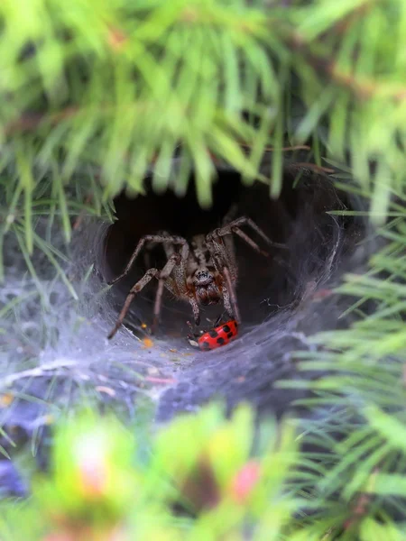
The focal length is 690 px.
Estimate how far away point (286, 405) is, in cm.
7.0
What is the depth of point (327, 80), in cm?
5.8
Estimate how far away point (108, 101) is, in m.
0.058
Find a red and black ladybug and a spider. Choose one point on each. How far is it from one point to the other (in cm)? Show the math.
Red and black ladybug: pixel (216, 336), depth ≈ 9.4 cm
Spider: pixel (194, 269), depth ≈ 11.3 cm
Difference in the image plane ≈ 1.0 cm
Depth difference = 11.3 - 9.4 = 1.9 cm
Straight-line distance = √(difference in the image plane² + depth difference²) = √(1.0² + 1.9²) = 2.1 cm
